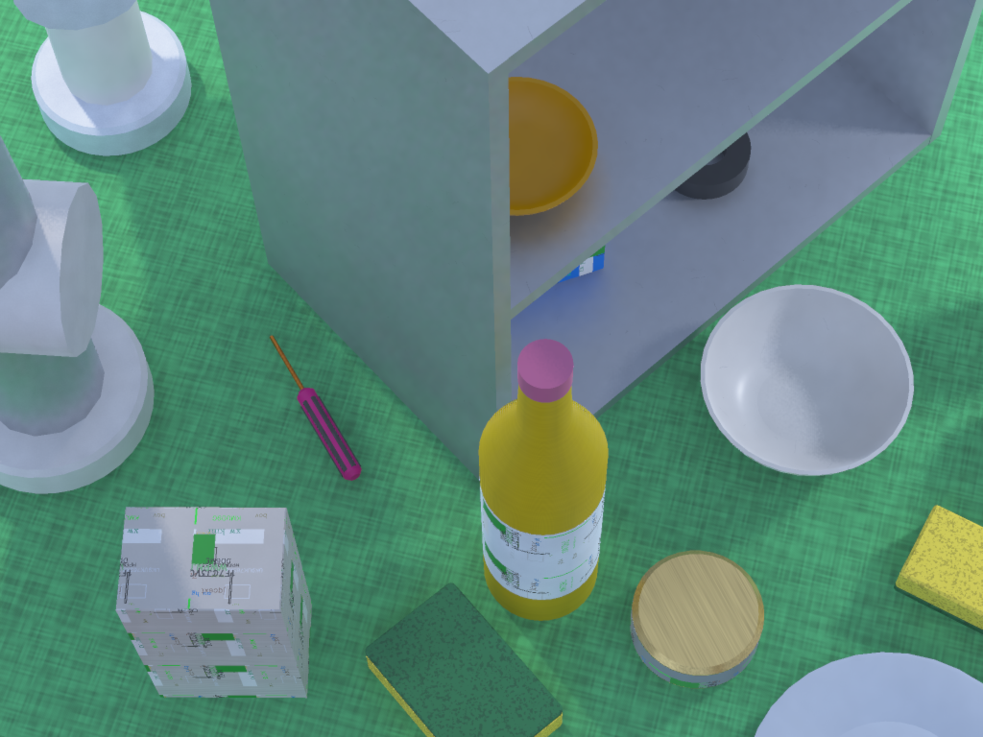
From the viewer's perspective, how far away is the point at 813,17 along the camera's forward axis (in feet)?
4.11

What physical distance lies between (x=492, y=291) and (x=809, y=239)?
41.6 centimetres

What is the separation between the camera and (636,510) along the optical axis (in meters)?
1.39

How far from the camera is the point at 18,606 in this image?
4.467 ft

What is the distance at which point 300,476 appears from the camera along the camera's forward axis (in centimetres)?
140.1

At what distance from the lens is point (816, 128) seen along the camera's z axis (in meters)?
1.51

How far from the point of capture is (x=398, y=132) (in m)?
1.09

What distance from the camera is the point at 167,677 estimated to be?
1296 mm

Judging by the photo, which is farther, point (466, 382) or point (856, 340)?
point (856, 340)

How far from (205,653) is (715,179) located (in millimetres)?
503

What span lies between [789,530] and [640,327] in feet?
0.58

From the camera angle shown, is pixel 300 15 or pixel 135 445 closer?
pixel 300 15

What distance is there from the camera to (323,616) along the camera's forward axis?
4.448ft

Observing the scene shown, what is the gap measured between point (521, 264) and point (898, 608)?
375 millimetres

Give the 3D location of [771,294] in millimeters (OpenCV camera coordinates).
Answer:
(192, -51, 1411)

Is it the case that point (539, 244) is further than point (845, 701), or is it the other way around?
point (845, 701)

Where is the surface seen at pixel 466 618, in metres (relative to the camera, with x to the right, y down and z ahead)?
(-0.016, 0.161, 1.321)
